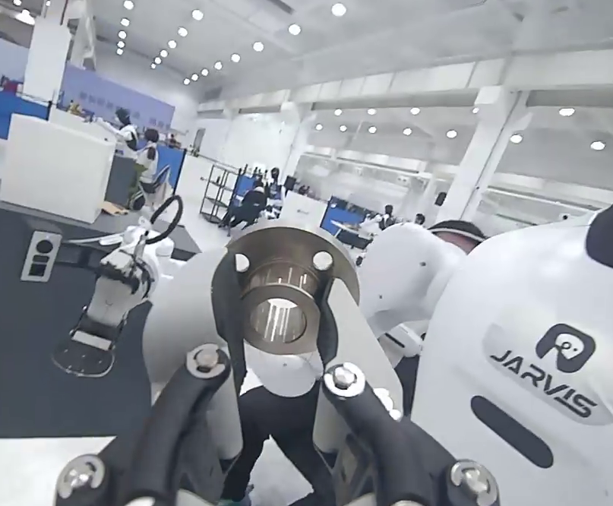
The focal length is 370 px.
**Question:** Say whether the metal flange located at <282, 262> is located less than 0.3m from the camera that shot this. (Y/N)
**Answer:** Y.

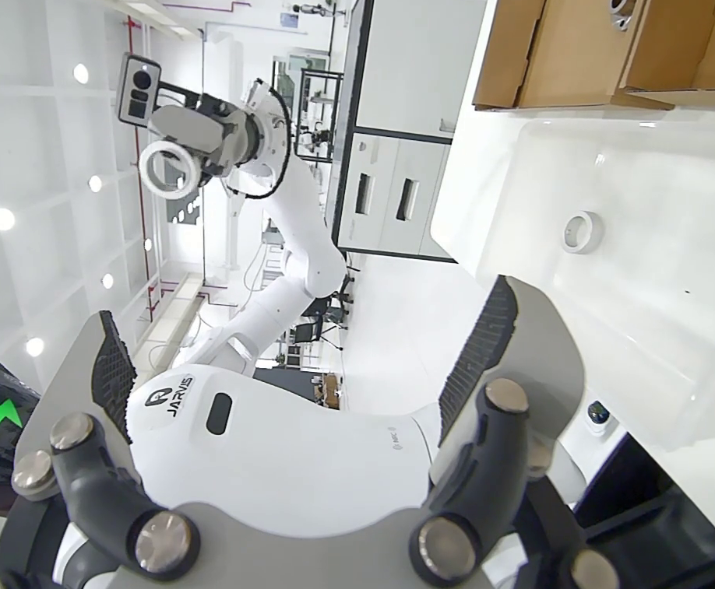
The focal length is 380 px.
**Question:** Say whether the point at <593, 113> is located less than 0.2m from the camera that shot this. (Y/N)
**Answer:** N.

